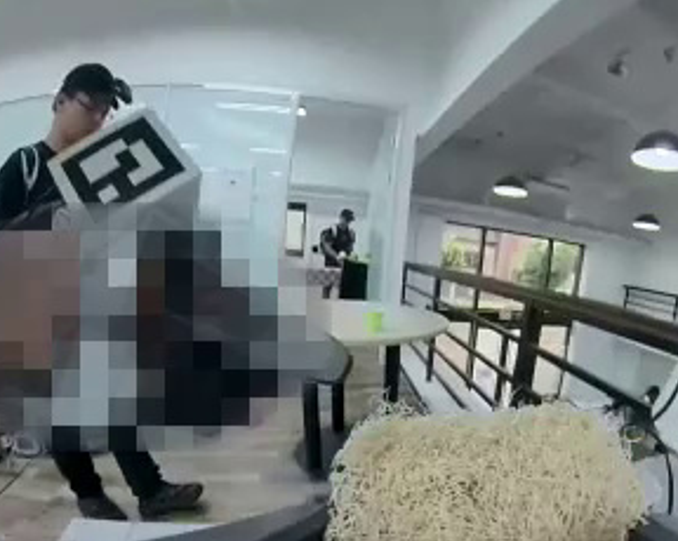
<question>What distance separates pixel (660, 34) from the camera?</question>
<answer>About 204.2 cm</answer>
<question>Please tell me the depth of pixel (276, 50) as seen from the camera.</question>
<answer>About 314.1 cm</answer>
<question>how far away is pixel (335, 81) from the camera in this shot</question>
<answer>About 316.1 cm</answer>
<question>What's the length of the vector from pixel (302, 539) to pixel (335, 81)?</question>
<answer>About 352.9 cm</answer>
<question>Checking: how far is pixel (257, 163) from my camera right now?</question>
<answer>About 327.3 cm</answer>
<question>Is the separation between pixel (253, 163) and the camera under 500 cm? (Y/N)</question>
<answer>Y</answer>
